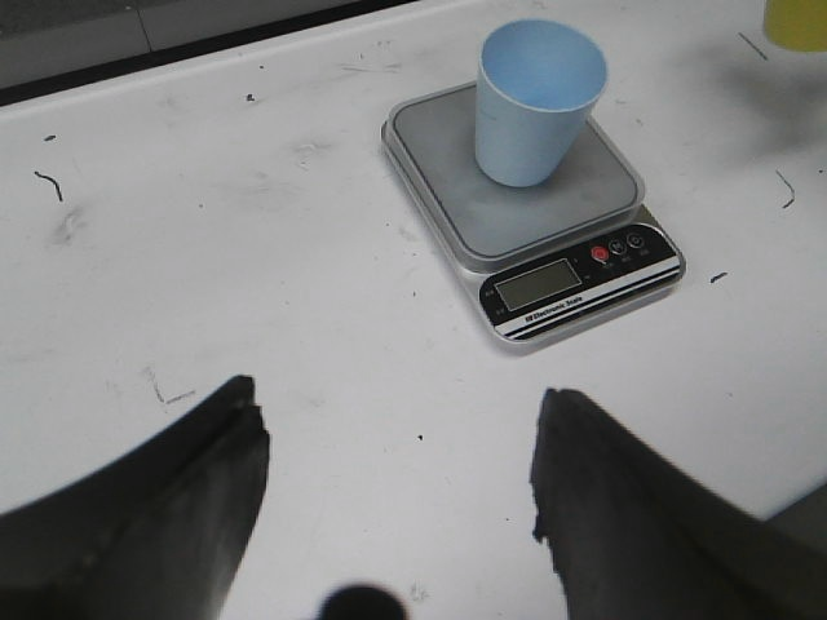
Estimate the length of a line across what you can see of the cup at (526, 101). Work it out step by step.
True size ≈ 6.8 cm
Opposite edges: (478, 77), (581, 128)
Size in pixels = √((581 - 478)² + (128 - 77)²) = 115 px
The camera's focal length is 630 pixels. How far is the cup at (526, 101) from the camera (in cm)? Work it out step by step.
Depth = focal length × true size / size in pixels = 630 × 6.8 / 115 = 37.3 cm
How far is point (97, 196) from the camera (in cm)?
44.4
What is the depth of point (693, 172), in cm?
49.4
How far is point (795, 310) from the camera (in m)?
0.436
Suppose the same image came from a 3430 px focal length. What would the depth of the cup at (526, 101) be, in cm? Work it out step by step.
Depth = focal length × true size / size in pixels = 3430 × 6.8 / 115 = 202.8 cm
